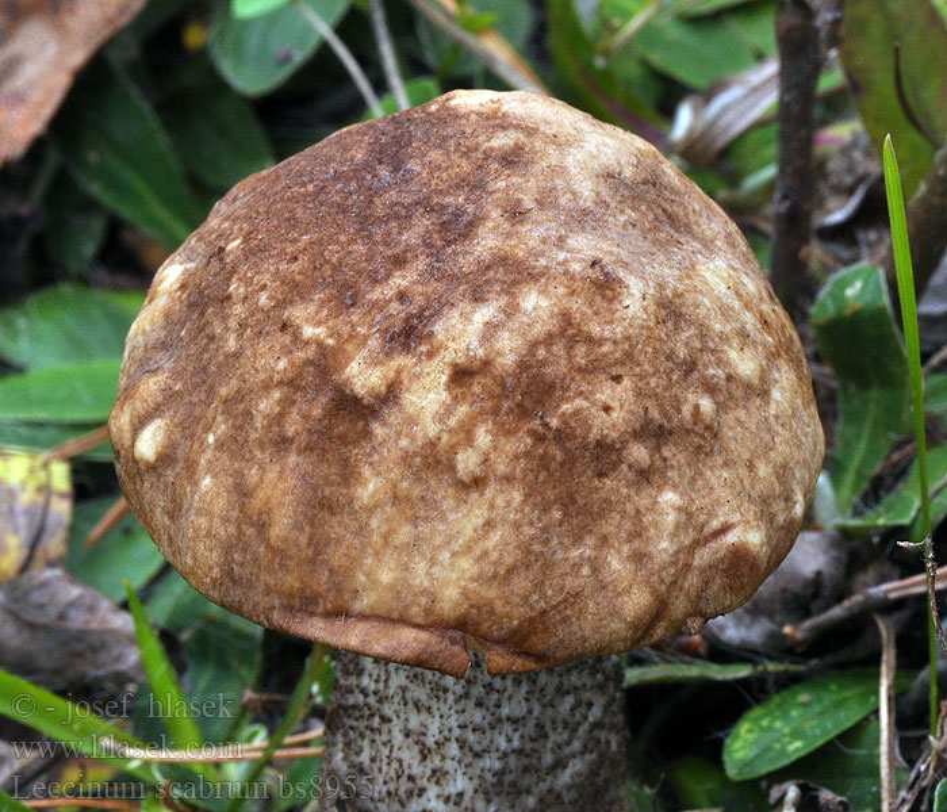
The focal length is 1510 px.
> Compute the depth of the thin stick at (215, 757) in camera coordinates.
Around 6.9 inches.
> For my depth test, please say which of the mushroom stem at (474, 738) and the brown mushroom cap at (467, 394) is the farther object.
Farther: the mushroom stem
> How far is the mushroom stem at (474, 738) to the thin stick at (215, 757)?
About 1.3 inches.
